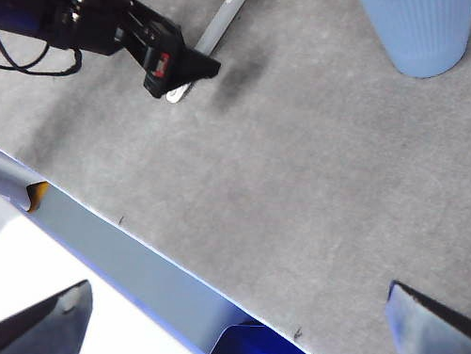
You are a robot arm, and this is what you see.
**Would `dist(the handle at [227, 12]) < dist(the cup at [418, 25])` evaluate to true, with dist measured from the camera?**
No.

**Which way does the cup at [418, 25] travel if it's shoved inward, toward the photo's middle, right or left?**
Left.

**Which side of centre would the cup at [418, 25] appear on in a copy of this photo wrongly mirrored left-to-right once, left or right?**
Left.

